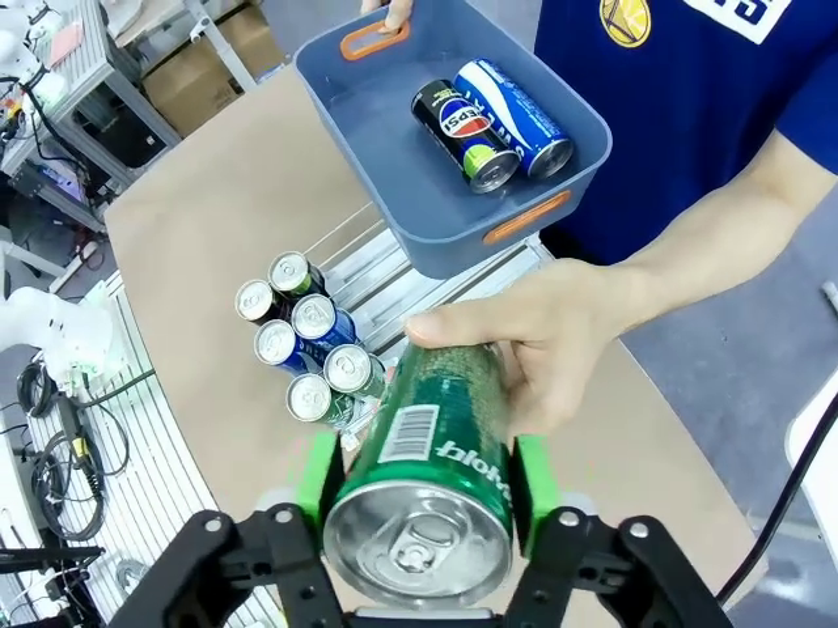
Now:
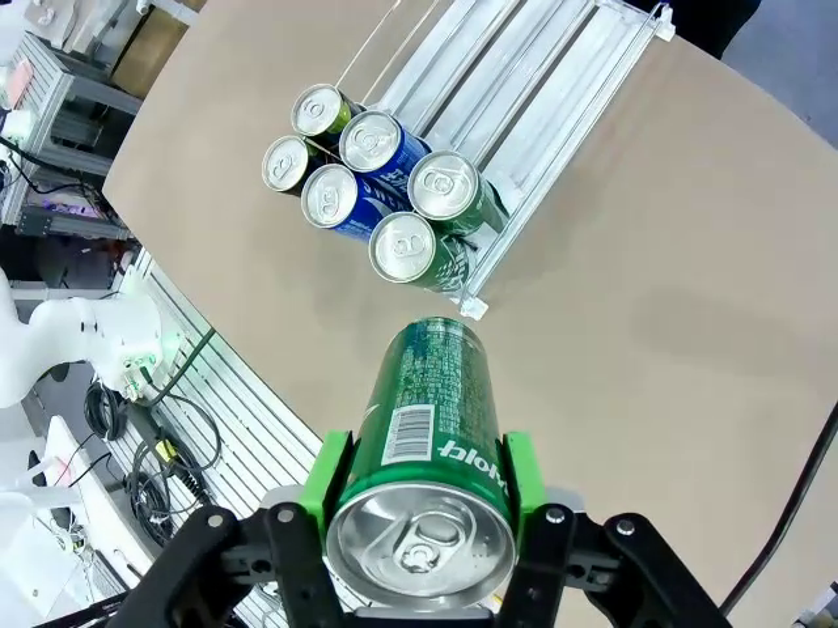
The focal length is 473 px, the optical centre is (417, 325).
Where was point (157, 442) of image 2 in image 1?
[76, 438]
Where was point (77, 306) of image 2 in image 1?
[52, 303]
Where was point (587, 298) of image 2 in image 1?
hidden
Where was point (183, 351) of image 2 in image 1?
[122, 374]
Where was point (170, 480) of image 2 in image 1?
[75, 472]
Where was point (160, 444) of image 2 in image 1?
[78, 440]
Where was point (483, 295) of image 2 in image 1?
[359, 435]
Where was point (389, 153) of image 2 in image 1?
[323, 330]
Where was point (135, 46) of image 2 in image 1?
[175, 61]
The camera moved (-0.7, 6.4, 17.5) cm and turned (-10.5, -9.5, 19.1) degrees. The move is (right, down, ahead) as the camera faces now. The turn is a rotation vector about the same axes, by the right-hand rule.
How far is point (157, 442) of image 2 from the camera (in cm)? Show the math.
Same point in image 1: (76, 438)
Lens distortion: too large to triangulate
Depth by eye ≈ 76.3 cm
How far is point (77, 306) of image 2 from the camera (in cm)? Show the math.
Same point in image 1: (52, 303)
Lens distortion: too large to triangulate
Depth by eye ≈ 64.8 cm
